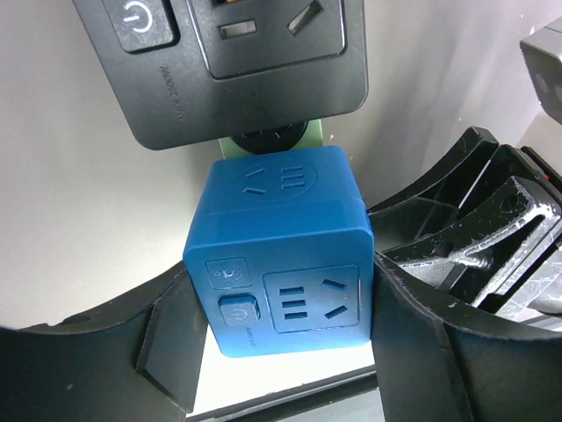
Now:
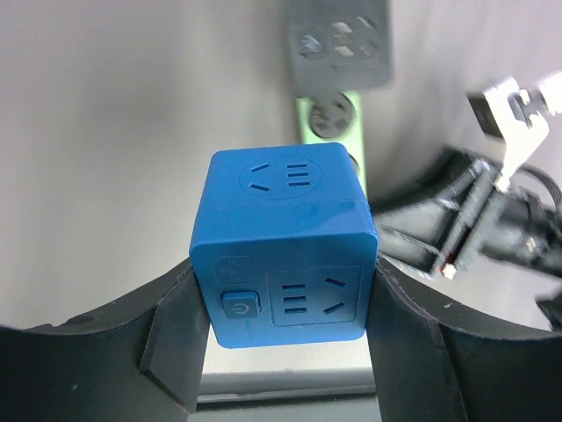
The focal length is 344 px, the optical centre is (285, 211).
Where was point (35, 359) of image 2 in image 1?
on the gripper
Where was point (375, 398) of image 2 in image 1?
[376, 388]
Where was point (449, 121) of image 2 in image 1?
[484, 48]
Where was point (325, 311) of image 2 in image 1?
moved
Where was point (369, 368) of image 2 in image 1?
[371, 366]
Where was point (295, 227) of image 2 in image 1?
moved
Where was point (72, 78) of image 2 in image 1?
out of view
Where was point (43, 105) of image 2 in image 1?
out of view
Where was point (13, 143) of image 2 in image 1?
out of view
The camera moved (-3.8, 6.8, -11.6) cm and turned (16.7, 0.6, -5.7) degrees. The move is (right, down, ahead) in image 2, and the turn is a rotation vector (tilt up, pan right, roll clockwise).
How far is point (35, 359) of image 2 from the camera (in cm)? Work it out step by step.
Match in image 1: it moves with the camera, so can't triangulate
Depth by eye ~ 4.7 cm
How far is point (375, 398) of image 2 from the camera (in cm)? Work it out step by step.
Match in image 1: (376, 388)
Lens distortion: small
Without the rotation = (376, 388) rotated by (-16.7, -0.6, 5.7) degrees = (365, 553)
Disparity in y = 553 - 398 = 155 px
Pixels from centre = 553 - 211 = 342 px
Depth = (focal length * move down - pixels from centre * move ahead) / disparity = (344 * 6.8 - 342 * (-11.6)) / 155 = (2339.2 - (-3967.2)) / 155 = 6306.4 / 155 = 40.7 cm
